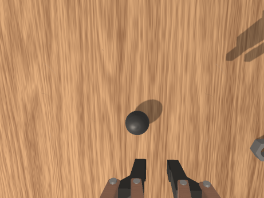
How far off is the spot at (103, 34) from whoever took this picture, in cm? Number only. 26.6
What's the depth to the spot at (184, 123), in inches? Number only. 10.9
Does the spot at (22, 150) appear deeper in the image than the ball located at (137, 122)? yes
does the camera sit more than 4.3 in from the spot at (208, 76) yes
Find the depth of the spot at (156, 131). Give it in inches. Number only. 11.3
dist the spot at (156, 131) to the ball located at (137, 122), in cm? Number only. 5.8
